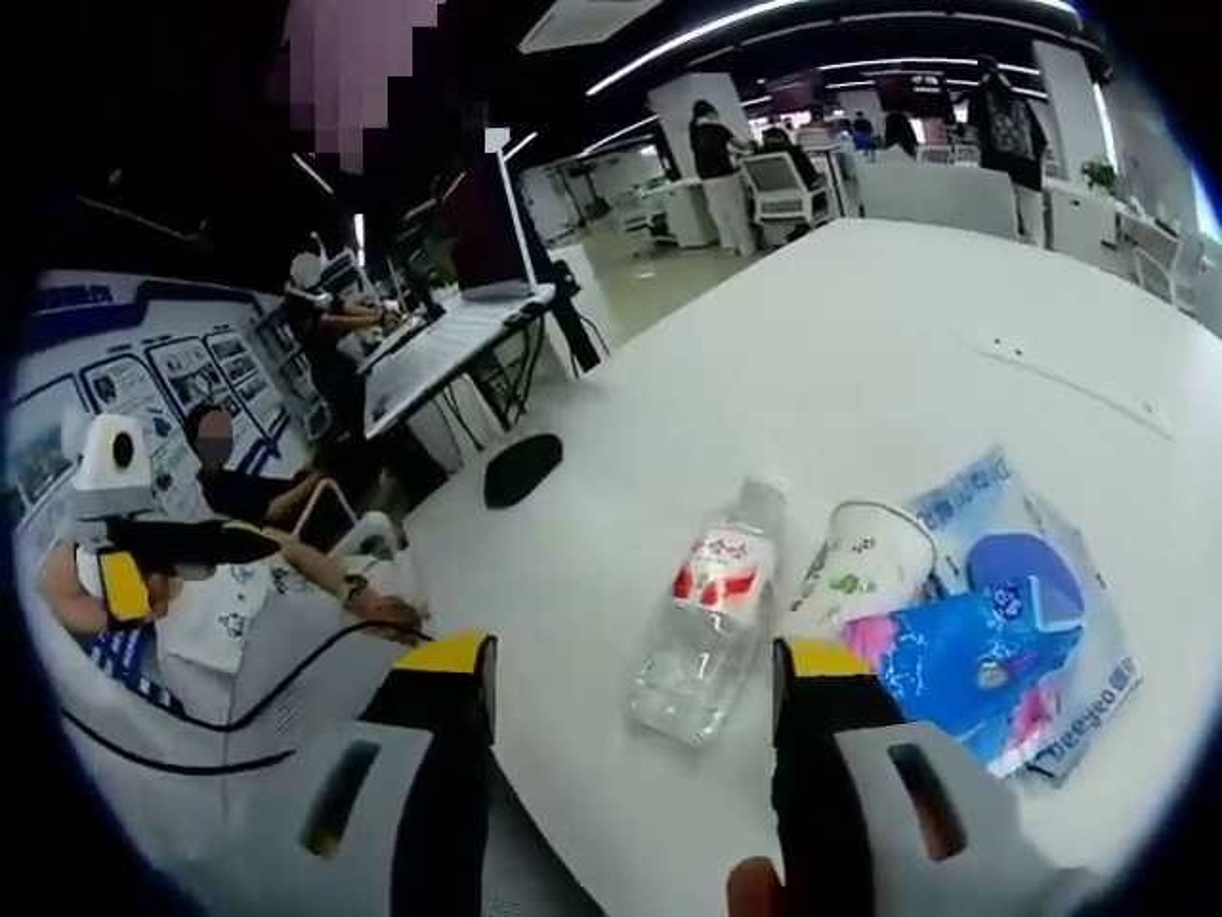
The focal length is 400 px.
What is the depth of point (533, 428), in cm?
50.5
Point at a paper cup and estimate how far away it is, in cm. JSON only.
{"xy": [858, 558], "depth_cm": 16.8}
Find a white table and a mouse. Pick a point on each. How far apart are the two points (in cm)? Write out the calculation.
White table: at (898, 346), depth ≈ 36.0 cm
Mouse: at (522, 469), depth ≈ 41.5 cm
Offset across the image ≈ 43.3 cm
Depth offset = 41.5 - 36.0 = 5.5 cm
Straight-line distance = sqrt(offset across the image^2 + depth offset^2) = sqrt(43.3^2 + 5.5^2) = 43.6 cm
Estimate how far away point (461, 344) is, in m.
0.414
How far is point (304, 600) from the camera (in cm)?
51.8
